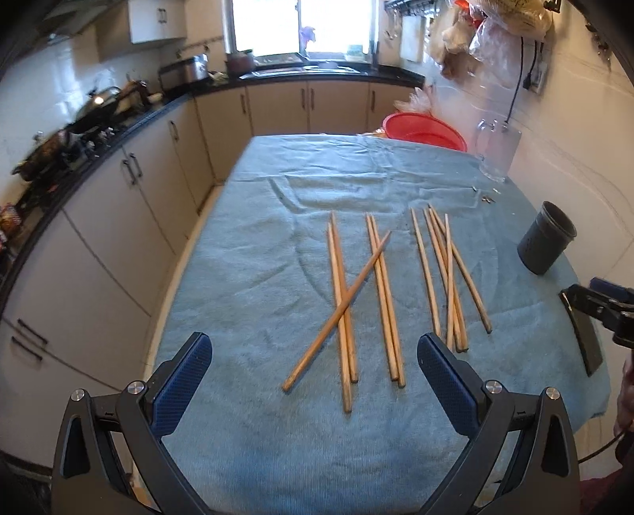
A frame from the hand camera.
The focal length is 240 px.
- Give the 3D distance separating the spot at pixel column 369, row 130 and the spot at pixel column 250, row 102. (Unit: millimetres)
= 782
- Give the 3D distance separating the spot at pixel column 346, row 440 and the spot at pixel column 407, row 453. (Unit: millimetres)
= 59
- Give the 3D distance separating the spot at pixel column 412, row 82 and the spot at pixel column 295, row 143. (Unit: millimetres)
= 1183
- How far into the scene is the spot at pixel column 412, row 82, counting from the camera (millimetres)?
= 1089
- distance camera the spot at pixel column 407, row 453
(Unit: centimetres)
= 16
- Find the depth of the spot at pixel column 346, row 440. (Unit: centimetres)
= 17
